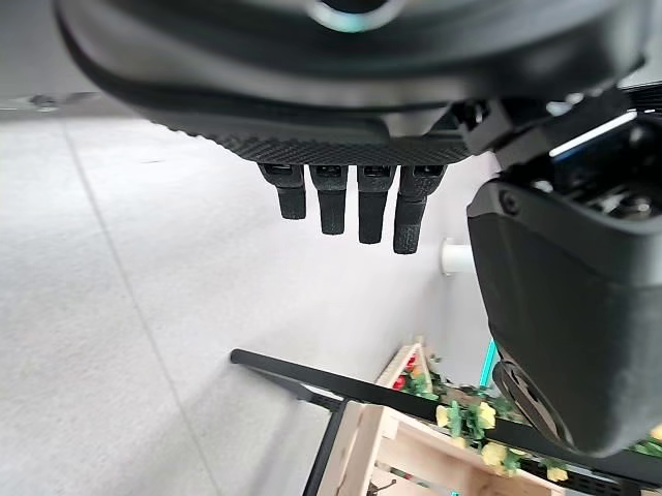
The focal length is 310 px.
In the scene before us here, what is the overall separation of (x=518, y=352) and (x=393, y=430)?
16.12 inches

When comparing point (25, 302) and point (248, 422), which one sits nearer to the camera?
point (25, 302)

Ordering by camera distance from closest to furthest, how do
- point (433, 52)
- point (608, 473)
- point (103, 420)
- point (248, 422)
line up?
1. point (433, 52)
2. point (608, 473)
3. point (103, 420)
4. point (248, 422)

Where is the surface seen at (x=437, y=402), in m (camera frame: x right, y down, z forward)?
(0.133, 0.213, 0.467)

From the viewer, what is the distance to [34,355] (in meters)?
0.434

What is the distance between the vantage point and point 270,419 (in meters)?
0.793

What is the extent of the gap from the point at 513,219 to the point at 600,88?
25 mm

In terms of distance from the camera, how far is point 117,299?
51.9cm

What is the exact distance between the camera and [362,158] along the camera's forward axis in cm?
8.3

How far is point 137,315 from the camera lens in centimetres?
54.3

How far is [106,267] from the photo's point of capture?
1.662 ft

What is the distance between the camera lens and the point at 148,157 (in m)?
0.560

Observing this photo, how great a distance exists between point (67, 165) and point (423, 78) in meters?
0.610

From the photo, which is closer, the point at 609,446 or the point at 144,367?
the point at 609,446

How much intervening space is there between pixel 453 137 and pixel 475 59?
25 millimetres

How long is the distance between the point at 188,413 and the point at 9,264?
1.270 ft

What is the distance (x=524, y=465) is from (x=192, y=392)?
0.588m

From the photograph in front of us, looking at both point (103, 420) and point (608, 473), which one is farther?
point (103, 420)

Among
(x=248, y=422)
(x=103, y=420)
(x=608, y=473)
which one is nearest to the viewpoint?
(x=608, y=473)

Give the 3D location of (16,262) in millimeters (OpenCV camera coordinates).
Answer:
(-453, 5, 420)

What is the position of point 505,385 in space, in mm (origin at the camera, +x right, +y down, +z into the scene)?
(46, 37, 91)

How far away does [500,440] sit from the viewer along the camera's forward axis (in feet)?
1.345

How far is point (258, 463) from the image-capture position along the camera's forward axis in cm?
75.6
